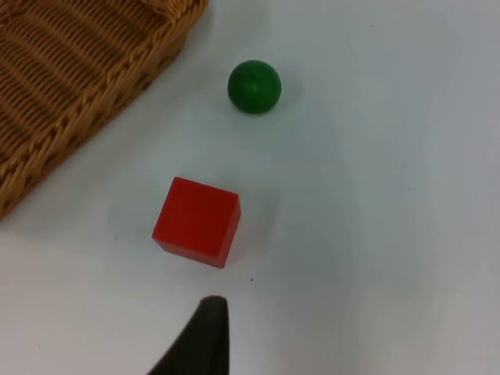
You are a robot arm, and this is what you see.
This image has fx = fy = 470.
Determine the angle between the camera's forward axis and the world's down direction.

20 deg

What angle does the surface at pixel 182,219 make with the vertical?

89 deg

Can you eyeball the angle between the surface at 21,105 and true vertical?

89 deg

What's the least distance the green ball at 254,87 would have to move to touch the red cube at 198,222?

3 inches

